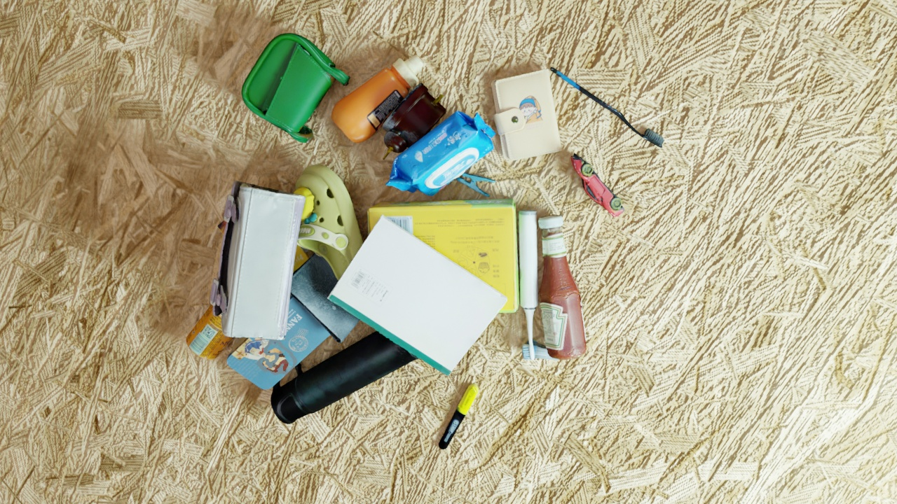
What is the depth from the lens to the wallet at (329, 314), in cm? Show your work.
Edge pixels: (299, 267), (356, 325)
True size across the line of sight ≈ 12.0 cm
Apparent size = √((356 − 299)² + (325 − 267)²) = 81 px
Focal length ≈ 640 px
Distance = focal length × true size ÷ apparent size = 640 × 12.0 ÷ 81 = 94.8 cm
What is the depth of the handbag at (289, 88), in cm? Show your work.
Edge pixels: (314, 44), (264, 119)
True size across the line of sight ≈ 12.9 cm
Apparent size = √((314 − 264)² + (119 − 44)²) = 90 px
Distance = focal length × true size ÷ apparent size = 640 × 12.9 ÷ 90 = 91.7 cm
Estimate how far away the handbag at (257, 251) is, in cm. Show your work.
Edge pixels: (264, 187), (242, 338)
True size across the line of sight ≈ 21.0 cm
Apparent size = √((264 − 242)² + (338 − 187)²) = 153 px
Distance = focal length × true size ÷ apparent size = 640 × 21.0 ÷ 153 = 87.8 cm
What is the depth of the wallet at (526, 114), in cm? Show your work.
Edge pixels: (520, 74), (531, 157)
True size across the line of sight ≈ 11.7 cm
Apparent size = √((531 − 520)² + (157 − 74)²) = 84 px
Distance = focal length × true size ÷ apparent size = 640 × 11.7 ÷ 84 = 89.1 cm
